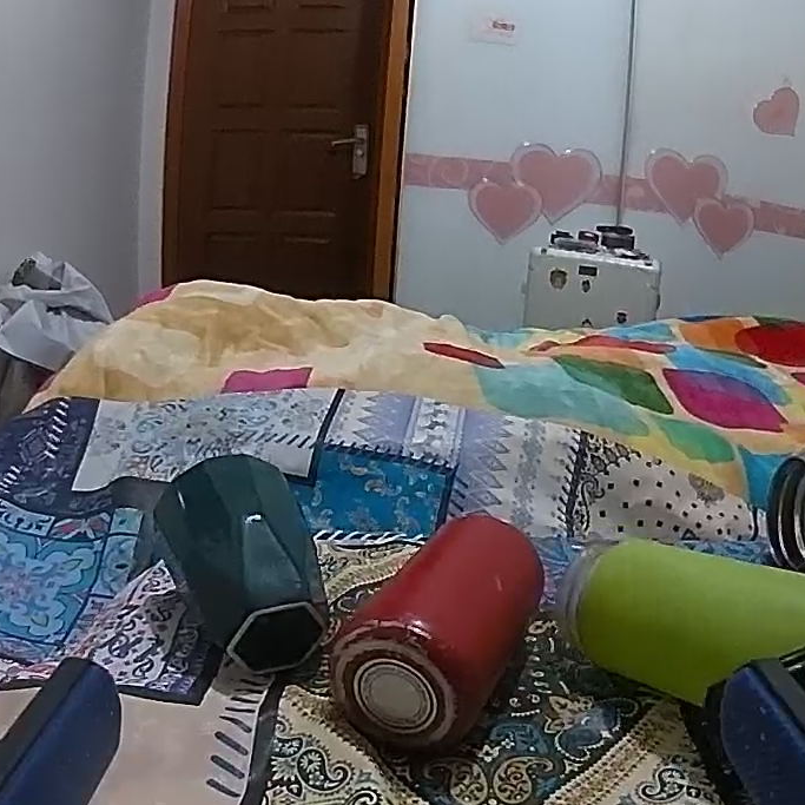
From the camera's perspective, is 'to the right of the dark green faceted cup at (245, 565)' a wrong description of where the red cup at (440, 628) is?
Answer:
no
Turn this picture upside down. Is the red cup at (440, 628) then on the left or right of the dark green faceted cup at (245, 565)?
Answer:
left
